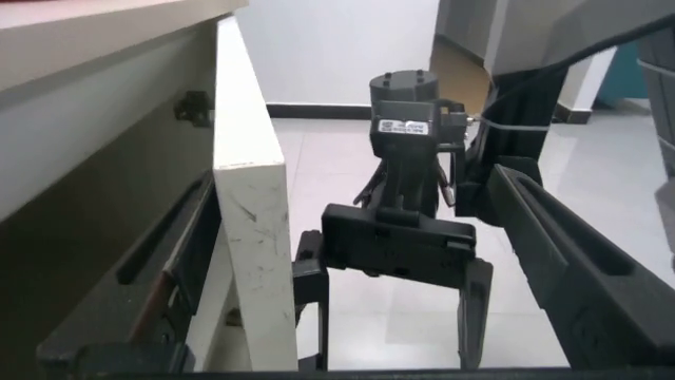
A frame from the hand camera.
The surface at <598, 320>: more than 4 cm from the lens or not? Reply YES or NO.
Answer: YES
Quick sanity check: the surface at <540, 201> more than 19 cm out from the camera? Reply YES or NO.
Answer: NO
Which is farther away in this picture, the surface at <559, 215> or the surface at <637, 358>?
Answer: That's the surface at <559, 215>.
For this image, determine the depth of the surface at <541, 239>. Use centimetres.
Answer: I'd say 9.3 cm.
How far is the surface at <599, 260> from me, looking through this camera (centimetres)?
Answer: The surface at <599, 260> sits about 8.5 cm away.
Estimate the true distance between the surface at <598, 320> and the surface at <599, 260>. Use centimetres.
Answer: Roughly 1.7 cm.
